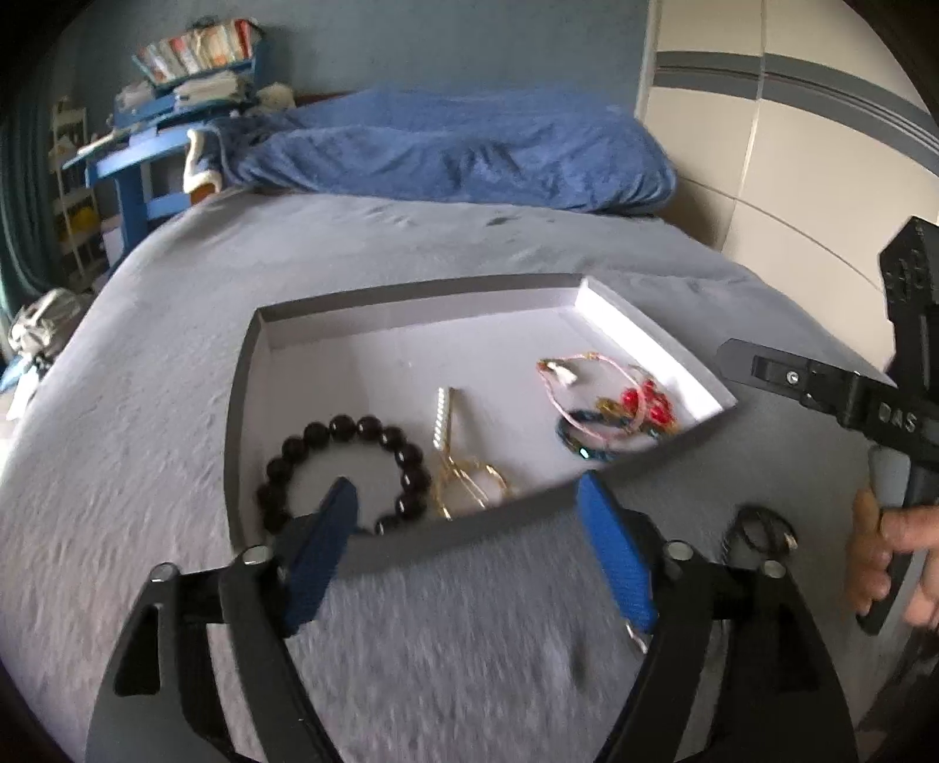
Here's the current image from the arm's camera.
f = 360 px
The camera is 0.15 meters above the bed.
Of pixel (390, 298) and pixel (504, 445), pixel (390, 298) is higher.
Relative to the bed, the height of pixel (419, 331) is 0.00 meters.
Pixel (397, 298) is 0.03 meters above the bed.
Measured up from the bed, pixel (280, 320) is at 0.02 meters.
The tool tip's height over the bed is 0.04 meters.
